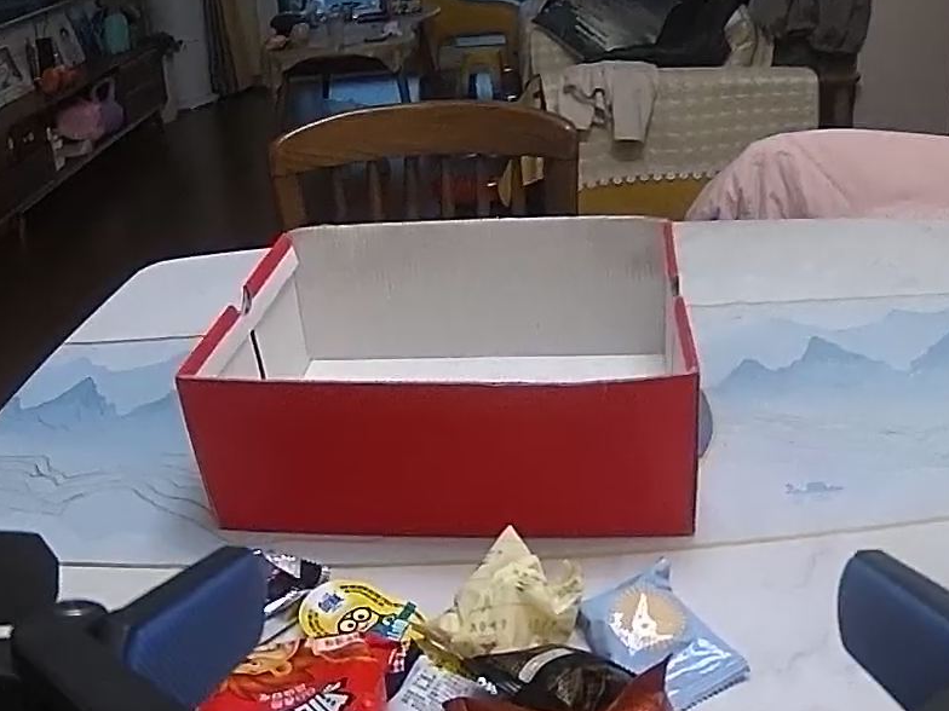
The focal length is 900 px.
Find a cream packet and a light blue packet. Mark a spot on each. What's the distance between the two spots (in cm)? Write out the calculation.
Cream packet: pixel (517, 594), depth ~ 40.2 cm
Light blue packet: pixel (656, 630), depth ~ 41.7 cm
Gap in the image plane ~ 7.0 cm
Depth gap = 41.7 - 40.2 = 1.5 cm
Distance = sqrt(gap in the image plane**2 + depth gap**2) = sqrt(7.0**2 + 1.5**2) = 7.2 cm
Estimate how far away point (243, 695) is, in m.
0.345
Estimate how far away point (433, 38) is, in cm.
454.2
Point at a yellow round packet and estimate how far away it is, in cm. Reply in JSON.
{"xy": [350, 608], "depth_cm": 43.8}
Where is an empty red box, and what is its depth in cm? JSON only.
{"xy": [444, 449], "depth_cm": 46.8}
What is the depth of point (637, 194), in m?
2.339
